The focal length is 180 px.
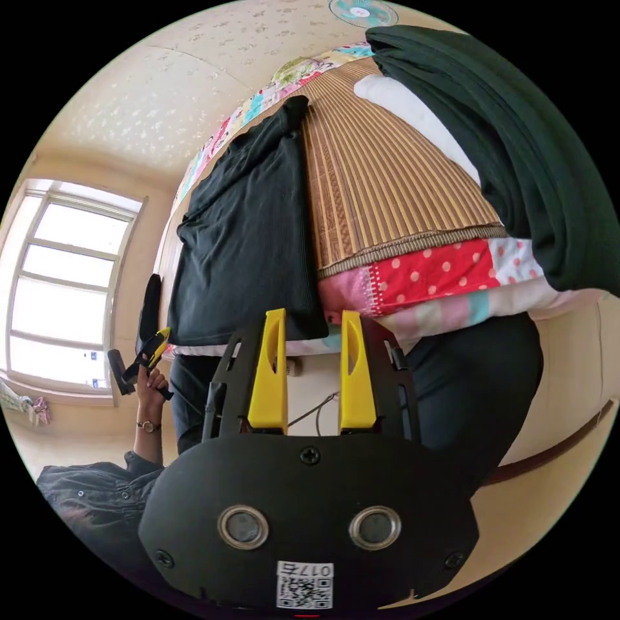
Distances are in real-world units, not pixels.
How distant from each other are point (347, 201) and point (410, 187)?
0.067 m

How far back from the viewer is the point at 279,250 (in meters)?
0.198

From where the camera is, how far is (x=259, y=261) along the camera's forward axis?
214mm

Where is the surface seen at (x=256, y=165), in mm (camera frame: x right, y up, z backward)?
(-106, 296, -272)

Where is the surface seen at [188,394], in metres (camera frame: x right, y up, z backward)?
(-0.331, -0.213, -0.395)

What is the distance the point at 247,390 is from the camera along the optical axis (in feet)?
0.226

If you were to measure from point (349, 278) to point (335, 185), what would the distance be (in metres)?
0.121

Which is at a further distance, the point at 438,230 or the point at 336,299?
the point at 336,299

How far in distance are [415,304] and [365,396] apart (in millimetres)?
102

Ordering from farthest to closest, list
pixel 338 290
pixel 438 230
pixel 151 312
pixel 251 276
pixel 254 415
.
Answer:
1. pixel 151 312
2. pixel 251 276
3. pixel 338 290
4. pixel 438 230
5. pixel 254 415

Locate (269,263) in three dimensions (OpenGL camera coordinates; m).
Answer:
(-0.048, 0.061, -0.203)

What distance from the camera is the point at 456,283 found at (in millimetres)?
114

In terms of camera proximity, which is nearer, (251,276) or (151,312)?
(251,276)

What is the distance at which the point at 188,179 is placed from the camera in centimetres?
88.8

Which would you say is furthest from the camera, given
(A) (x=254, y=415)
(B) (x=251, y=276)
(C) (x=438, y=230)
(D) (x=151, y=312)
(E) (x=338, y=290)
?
(D) (x=151, y=312)

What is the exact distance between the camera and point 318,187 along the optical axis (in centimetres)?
19.5

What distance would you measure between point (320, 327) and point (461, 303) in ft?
0.414

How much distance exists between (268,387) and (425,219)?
0.167m

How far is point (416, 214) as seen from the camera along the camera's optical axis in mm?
125

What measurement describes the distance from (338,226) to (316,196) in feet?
0.206

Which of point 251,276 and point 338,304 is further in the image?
point 251,276

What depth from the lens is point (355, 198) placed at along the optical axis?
16.2cm

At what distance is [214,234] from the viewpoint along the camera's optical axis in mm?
300
